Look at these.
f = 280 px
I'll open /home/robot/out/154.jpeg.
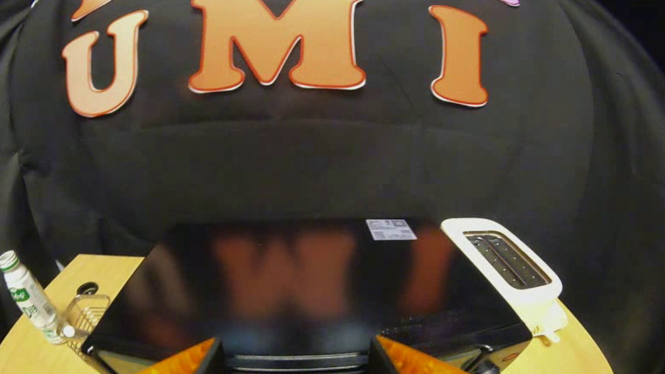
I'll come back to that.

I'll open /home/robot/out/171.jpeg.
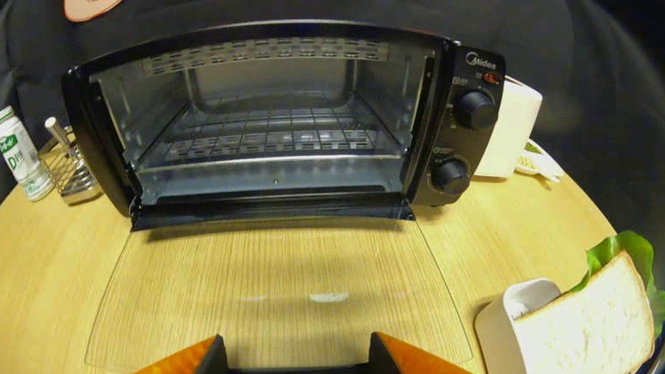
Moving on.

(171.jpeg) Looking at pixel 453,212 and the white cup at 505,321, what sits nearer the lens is the white cup at 505,321.
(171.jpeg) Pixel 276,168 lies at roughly 26.1 centimetres from the camera.
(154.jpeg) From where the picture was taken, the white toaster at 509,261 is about 29.0 centimetres away.
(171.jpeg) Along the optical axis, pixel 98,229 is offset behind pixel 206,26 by 9.4 centimetres.
